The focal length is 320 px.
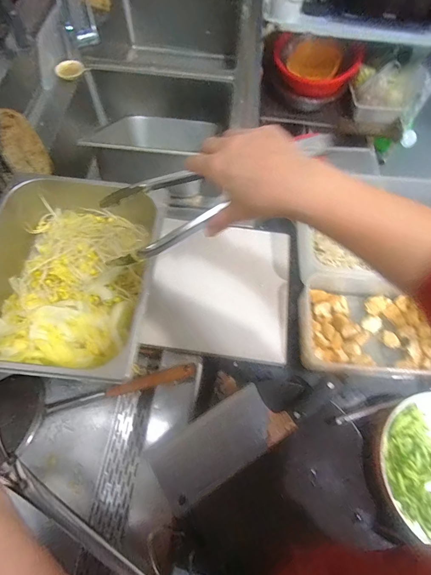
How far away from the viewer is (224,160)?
0.949ft

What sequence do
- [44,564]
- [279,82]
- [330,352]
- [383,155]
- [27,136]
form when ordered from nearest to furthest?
[44,564]
[330,352]
[27,136]
[279,82]
[383,155]

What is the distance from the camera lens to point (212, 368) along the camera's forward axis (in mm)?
538

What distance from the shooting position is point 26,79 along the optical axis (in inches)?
29.76

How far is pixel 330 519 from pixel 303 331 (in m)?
0.262

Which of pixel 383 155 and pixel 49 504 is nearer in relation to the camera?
pixel 49 504

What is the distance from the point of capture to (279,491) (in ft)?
1.460

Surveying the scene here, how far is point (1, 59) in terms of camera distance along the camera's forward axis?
699 millimetres

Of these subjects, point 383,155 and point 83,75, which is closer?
point 83,75

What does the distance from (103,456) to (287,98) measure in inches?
63.10

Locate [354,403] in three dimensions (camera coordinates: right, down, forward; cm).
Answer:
(22.5, 18.8, 52.4)

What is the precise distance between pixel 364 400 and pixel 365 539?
0.186m

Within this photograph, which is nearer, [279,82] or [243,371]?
[243,371]

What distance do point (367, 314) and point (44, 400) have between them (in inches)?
21.64

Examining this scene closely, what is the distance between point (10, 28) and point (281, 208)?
81.3 centimetres

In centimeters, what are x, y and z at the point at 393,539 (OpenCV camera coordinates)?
(22.3, 31.4, 40.4)

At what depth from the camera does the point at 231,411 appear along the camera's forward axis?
0.472 m

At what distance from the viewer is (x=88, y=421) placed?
0.543 metres

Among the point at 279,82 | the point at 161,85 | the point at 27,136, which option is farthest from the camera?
the point at 279,82

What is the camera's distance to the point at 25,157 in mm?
613

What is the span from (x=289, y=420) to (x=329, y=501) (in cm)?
11.4

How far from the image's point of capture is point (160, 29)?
1.136m

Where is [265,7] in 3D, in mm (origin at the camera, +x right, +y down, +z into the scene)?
(182, -1008, 1167)
